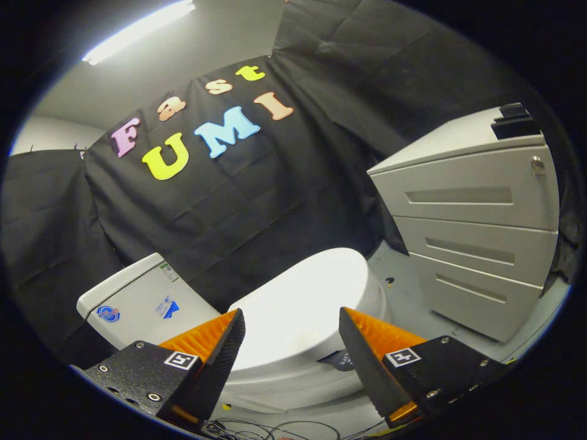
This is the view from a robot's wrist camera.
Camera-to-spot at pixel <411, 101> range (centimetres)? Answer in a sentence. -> The camera sees the spot at pixel <411, 101> at a depth of 63.4 cm.
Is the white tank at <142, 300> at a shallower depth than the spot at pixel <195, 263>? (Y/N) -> Y
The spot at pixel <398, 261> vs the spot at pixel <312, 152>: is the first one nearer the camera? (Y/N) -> Y
